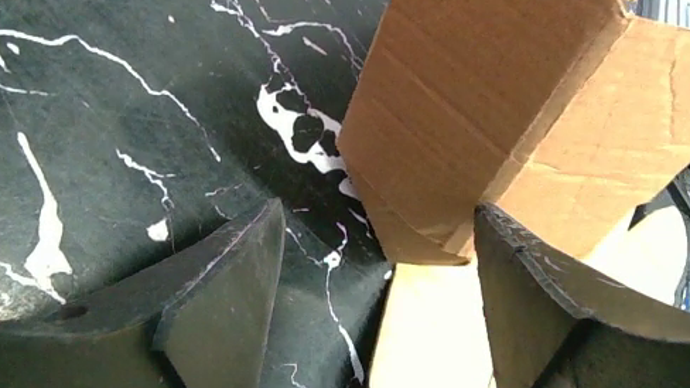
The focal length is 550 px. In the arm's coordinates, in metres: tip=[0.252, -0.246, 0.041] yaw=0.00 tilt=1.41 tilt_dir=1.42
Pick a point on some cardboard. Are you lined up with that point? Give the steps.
Cardboard: at (513, 89)
Where the gripper would land if lowered straight down: (299, 245)
Offset right in the picture ≈ -0.001 m
Offset up in the picture ≈ 0.018 m
Picture right, in the arm's axes = (cos(yaw), sin(yaw)) = (cos(0.00), sin(0.00)) = (1.000, 0.000)
Picture up, in the arm's axes = (-sin(yaw), cos(yaw)) = (0.000, 1.000)
Move = offset right * picture right + offset up * picture up = -0.001 * (1.000, 0.000) + 0.018 * (0.000, 1.000) = (-0.001, 0.018) m
Target = tip + move = (0.252, -0.246) + (-0.001, 0.018) = (0.251, -0.228) m
Distance to move = sqrt((-0.001)^2 + 0.018^2) = 0.018 m
Lined up (within 0.02 m)? 0.018 < 0.02, so yes
